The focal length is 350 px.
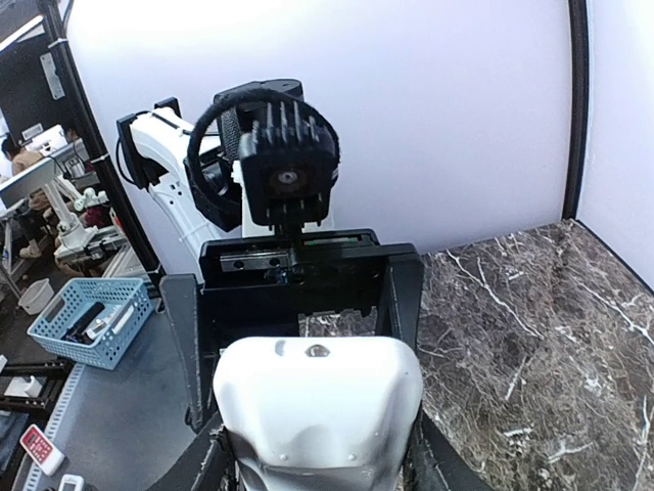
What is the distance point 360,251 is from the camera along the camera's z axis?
18.2cm

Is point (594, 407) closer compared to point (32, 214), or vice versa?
point (594, 407)

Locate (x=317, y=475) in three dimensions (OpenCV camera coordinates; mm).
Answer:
(0, 56, 73)

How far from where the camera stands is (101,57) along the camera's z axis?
0.502 metres

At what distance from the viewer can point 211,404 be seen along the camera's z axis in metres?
0.142

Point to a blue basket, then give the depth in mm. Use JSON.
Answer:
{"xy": [88, 316], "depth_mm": 752}

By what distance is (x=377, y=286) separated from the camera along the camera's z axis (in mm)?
193

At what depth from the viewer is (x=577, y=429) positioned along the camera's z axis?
1.087 feet

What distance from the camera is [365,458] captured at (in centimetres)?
7.1

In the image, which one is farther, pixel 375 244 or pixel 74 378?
pixel 74 378

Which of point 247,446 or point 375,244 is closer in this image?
point 247,446

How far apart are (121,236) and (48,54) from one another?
706 mm

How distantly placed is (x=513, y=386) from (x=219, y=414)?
48.0 cm

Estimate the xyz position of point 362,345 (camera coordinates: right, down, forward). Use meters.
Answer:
(0.010, 0.022, 0.077)

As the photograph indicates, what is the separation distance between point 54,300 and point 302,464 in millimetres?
946

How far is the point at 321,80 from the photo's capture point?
0.568m

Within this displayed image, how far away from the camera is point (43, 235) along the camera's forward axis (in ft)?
8.645

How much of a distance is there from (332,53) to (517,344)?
1.873 ft
